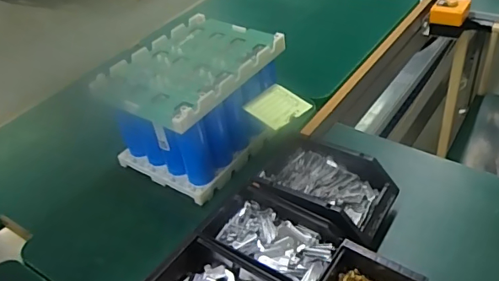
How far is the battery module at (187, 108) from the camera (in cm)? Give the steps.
Edge pixels: (204, 15), (154, 181)
Actual span: about 27.3 cm
Span in pixels = sqrt((204 - 154)^2 + (181 - 15)^2) = 173 px
Focal length: about 470 px
Distance = focal length * actual span / span in pixels = 470 * 27.3 / 173 = 74.2 cm
